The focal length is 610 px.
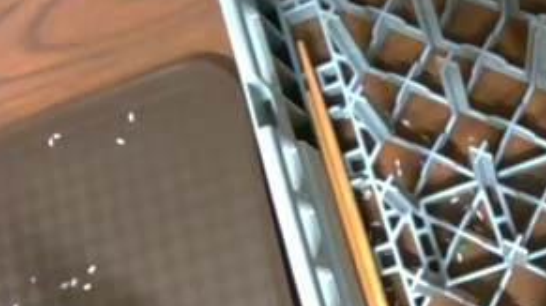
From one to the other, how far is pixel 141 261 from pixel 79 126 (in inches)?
4.91

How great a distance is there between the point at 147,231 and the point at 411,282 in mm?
205

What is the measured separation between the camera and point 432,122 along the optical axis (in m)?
0.403

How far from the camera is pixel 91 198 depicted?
495 mm

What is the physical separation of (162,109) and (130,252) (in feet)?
0.362

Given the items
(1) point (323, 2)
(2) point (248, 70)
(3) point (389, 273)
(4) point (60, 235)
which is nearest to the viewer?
(2) point (248, 70)

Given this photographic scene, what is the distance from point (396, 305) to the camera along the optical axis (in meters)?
0.380

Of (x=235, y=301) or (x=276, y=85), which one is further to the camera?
(x=235, y=301)

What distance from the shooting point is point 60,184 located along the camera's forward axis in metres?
0.508

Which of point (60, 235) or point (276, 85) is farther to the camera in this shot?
point (60, 235)

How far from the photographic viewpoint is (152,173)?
1.573 ft

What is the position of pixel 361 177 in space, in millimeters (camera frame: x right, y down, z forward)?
(60, 16, 404)

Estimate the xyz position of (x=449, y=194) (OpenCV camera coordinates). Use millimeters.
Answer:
(114, 26, 379)

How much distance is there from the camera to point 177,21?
20.08 inches

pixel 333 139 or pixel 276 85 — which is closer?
pixel 276 85

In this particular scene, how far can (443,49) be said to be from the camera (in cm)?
40.8

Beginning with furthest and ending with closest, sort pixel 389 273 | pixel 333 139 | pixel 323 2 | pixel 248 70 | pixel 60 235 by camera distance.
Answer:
pixel 60 235
pixel 323 2
pixel 333 139
pixel 389 273
pixel 248 70

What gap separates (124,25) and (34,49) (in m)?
0.085

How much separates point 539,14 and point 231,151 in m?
0.237

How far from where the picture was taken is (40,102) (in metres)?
0.541

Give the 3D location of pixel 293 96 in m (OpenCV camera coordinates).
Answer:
(0.016, -0.038, 0.426)

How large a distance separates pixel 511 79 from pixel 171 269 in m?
0.273

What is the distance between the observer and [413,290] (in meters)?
0.369
